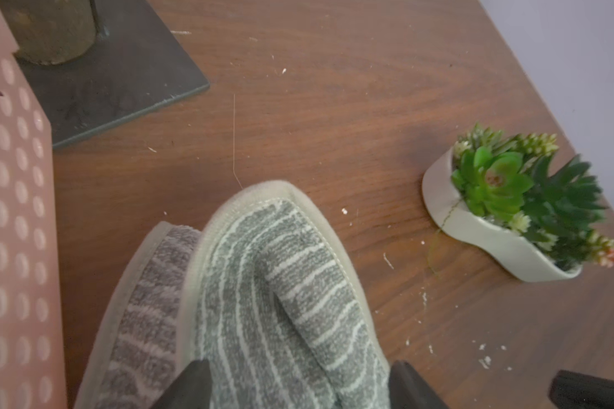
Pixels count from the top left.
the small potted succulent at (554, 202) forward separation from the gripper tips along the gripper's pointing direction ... 0.15 metres.
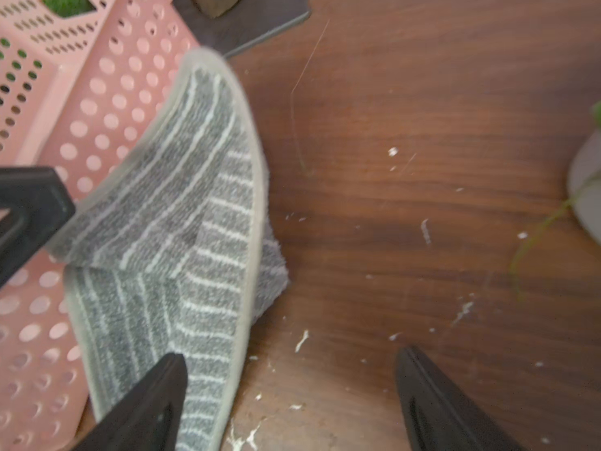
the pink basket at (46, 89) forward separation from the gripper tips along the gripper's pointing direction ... 0.31 metres.
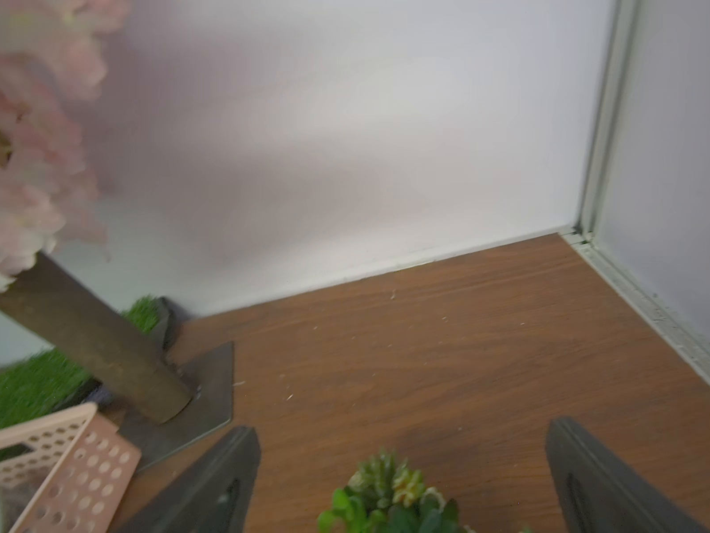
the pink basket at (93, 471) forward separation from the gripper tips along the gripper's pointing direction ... 0.12 metres.
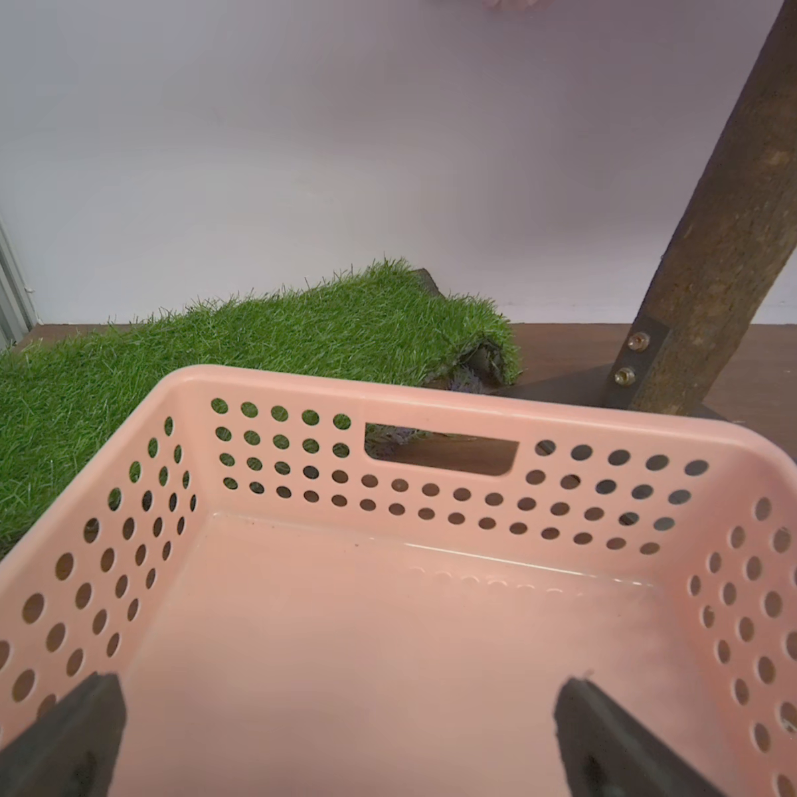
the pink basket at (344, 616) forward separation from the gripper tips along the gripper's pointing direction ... 0.09 metres.
